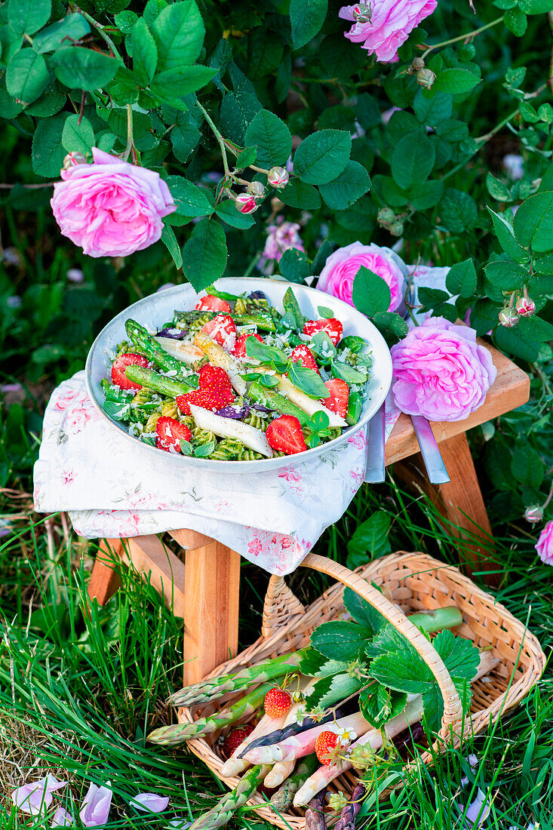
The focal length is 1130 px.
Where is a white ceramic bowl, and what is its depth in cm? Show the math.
Pixel: (274, 295)
Edges: (88, 355), (389, 362)
Size in the image = sqrt((389 - 88)^2 + (362 - 355)^2) = 301 px
Actual size: about 27.1 cm
Distance = focal length * actual size / size in the image = 1130 * 27.1 / 301 = 101.7 cm
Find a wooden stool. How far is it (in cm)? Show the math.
Pixel: (224, 563)
Edges: (98, 603), (526, 400)
Size in the image = sqrt((526 - 98)^2 + (603 - 400)^2) = 474 px
Actual size: about 44.0 cm
Distance = focal length * actual size / size in the image = 1130 * 44.0 / 474 = 104.9 cm
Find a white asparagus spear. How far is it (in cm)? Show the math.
Pixel: (376, 738)
Edges: (295, 797), (493, 656)
Size in the image = sqrt((493 - 295)^2 + (797 - 656)^2) = 243 px
Actual size: about 21.3 cm
Distance = focal length * actual size / size in the image = 1130 * 21.3 / 243 = 99.0 cm
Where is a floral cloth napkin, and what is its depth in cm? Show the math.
Pixel: (183, 491)
Edges: (36, 462), (340, 514)
Size in the image = sqrt((340 - 36)^2 + (514 - 462)^2) = 308 px
Actual size: about 25.5 cm
Distance = focal length * actual size / size in the image = 1130 * 25.5 / 308 = 93.6 cm
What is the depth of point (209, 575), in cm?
98.0
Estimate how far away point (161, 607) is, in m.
1.073
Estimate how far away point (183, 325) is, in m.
1.015
